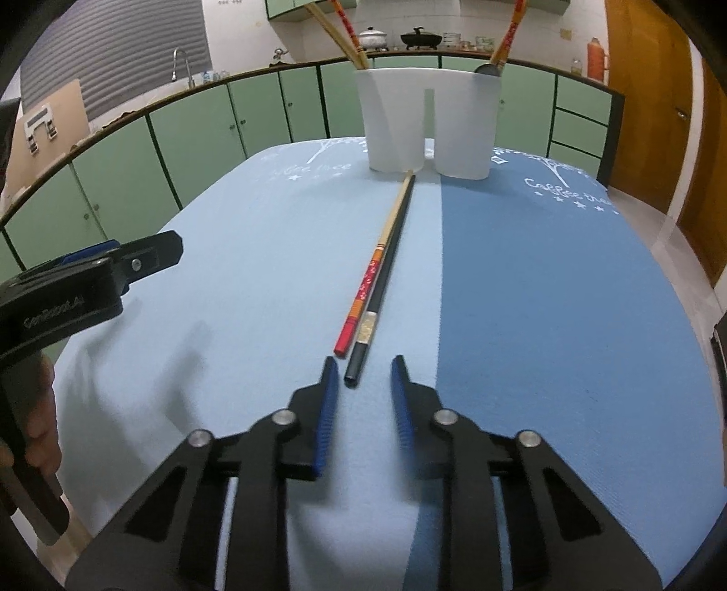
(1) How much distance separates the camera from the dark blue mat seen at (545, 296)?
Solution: approximately 15 cm
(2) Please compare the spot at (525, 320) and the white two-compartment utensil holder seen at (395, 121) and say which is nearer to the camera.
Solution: the spot at (525, 320)
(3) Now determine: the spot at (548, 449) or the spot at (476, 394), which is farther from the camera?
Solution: the spot at (476, 394)
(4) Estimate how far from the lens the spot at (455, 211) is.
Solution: approximately 22 cm
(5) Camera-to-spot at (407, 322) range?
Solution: approximately 15 cm
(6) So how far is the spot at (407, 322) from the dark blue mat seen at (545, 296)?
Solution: approximately 9 cm
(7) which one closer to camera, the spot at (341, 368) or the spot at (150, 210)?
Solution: the spot at (341, 368)
